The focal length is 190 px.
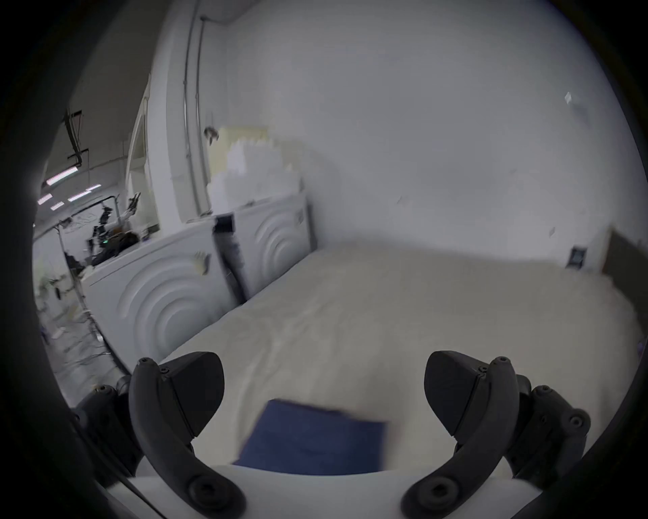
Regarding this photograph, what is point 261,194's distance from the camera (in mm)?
928

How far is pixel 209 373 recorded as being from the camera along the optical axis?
0.070 meters

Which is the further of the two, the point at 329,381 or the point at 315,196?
the point at 315,196

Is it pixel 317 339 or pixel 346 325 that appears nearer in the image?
pixel 317 339

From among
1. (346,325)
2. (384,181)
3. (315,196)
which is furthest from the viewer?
(315,196)

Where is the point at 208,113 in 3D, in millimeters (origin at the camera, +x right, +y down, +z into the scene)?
(-1041, -1311, 1169)

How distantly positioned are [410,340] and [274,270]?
0.765 m

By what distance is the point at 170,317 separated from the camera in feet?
1.748

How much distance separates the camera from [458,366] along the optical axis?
0.195ft

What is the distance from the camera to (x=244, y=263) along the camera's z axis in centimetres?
83.2

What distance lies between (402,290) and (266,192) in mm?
817

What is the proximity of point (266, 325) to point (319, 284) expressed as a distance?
285 millimetres

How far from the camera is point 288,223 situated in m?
1.074

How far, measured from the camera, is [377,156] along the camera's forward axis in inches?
38.35

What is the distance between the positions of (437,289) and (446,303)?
92 millimetres

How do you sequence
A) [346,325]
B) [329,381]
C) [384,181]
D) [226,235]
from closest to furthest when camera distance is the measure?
[329,381]
[346,325]
[226,235]
[384,181]

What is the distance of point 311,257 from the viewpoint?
1.048 m

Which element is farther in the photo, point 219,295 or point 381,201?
point 381,201

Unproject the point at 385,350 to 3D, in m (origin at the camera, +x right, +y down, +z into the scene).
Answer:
(0.155, 0.230, 0.440)

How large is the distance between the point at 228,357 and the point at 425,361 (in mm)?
521

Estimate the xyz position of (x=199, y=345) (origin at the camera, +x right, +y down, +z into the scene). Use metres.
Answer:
(-0.405, 0.276, 0.495)

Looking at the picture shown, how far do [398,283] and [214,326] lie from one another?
2.310 feet

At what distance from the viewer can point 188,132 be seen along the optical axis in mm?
1085
